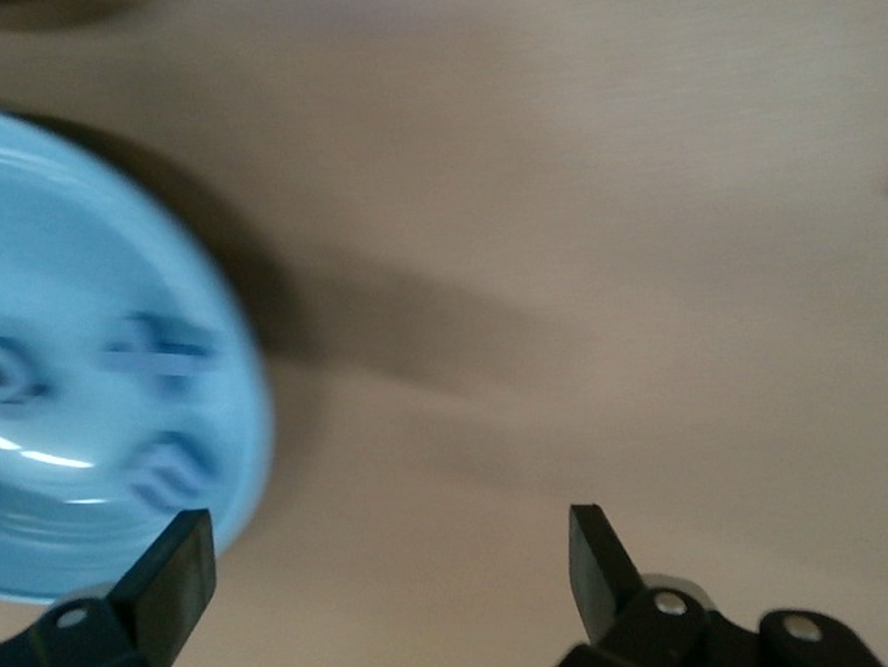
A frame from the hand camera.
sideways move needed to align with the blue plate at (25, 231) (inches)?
Laterally, the blue plate at (25, 231) lies away from the gripper tips by 5.1 in left.

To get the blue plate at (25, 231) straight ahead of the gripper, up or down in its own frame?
In the gripper's frame, pointing straight at the blue plate at (25, 231) requires the gripper to move up.

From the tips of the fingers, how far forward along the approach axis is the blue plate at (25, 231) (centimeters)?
Projected onto the approach axis, the distance from the fingertips to the blue plate at (25, 231) comes to 5.4 cm.

